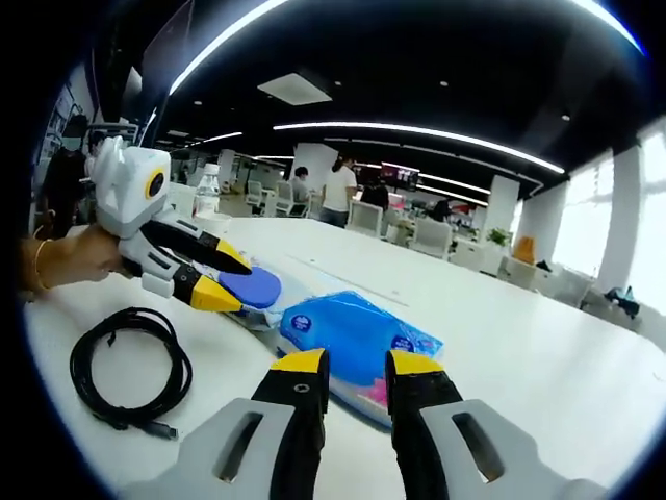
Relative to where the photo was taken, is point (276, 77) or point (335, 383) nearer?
point (335, 383)

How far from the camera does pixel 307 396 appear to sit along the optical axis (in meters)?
0.067

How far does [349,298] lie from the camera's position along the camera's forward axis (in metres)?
0.194

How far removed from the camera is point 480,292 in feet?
1.871

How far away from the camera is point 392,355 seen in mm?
101

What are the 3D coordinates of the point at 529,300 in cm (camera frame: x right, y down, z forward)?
(61.8, 16.6, 58.9)

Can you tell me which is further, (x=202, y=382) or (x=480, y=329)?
(x=480, y=329)

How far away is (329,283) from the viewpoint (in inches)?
15.91

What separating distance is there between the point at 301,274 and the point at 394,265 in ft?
1.051

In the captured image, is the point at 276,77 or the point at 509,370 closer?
the point at 509,370

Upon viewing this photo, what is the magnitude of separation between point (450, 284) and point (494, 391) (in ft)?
1.361

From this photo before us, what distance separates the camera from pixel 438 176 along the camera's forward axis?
4877mm

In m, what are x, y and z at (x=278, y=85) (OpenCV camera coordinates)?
(-1.293, -2.846, 2.788)

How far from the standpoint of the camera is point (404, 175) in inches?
148.61

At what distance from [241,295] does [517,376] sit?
389 millimetres

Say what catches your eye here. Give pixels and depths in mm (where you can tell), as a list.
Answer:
- cable (130,365)
- tissues (354,331): 173 mm
- standing person (338,193)
- long ceiling light (416,130)
- square ceiling panel (297,89): 2899 mm

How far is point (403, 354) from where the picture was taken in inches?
4.00

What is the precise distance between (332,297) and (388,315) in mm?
52
